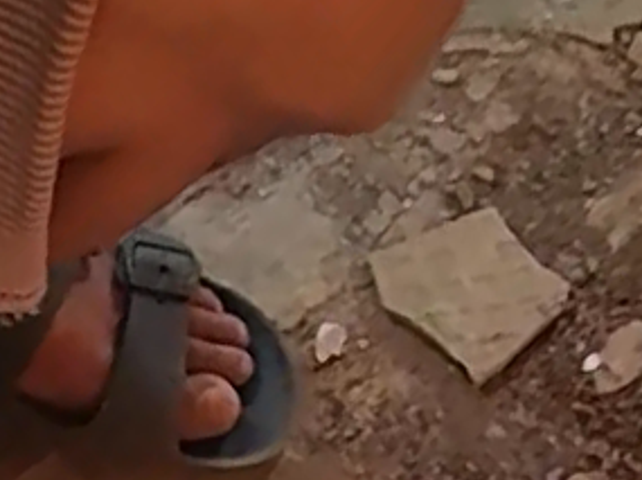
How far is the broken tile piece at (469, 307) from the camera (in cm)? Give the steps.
Edge pixels: (376, 250), (497, 375)
Real size ≈ 8.4 cm
Apparent size = sqrt((497 - 376)^2 + (375 - 250)^2) = 174 px
Focal length ≈ 1290 px
Distance = focal length * real size / apparent size = 1290 * 8.4 / 174 = 62.3 cm
